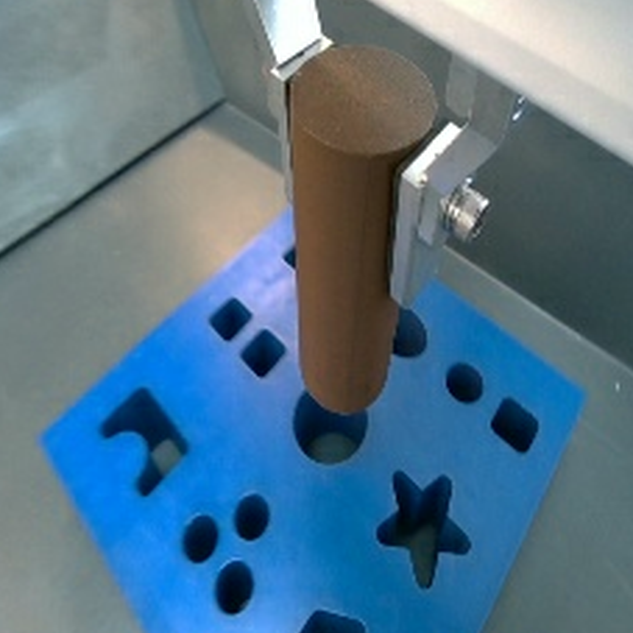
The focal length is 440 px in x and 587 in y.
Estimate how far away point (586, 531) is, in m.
0.266
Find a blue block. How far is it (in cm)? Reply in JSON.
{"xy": [249, 553], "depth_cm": 21.4}
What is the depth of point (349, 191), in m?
0.112
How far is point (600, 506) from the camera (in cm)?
27.3
